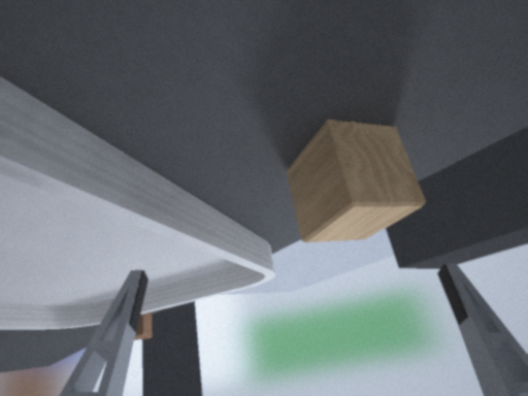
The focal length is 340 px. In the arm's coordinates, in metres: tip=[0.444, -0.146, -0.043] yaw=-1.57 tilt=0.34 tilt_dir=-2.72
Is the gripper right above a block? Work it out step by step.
Block: pixel (352, 183)
Spot straight below the gripper: (269, 152)
Offset right in the picture ≈ 0.021 m
Offset up in the picture ≈ 0.016 m, ignoring height (the point only appears below the landing spot because of the viewpoint)
Picture right, in the arm's axes = (cos(yaw), sin(yaw)) = (cos(-1.57), sin(-1.57)) = (0.001, -1.000)
Picture up, in the arm's axes = (-sin(yaw), cos(yaw)) = (1.000, 0.001)
Move = offset right × picture right + offset up × picture up = 0.021 × (0.001, -1.000) + 0.016 × (1.000, 0.001) = (0.016, -0.021) m
Goal = tip + move = (0.444, -0.146) + (0.016, -0.021) = (0.460, -0.167) m
Distance to move = √(0.016² + (-0.021)²) = 0.026 m
Lined up (within 0.02 m)? 0.026 ≥ 0.02, so no
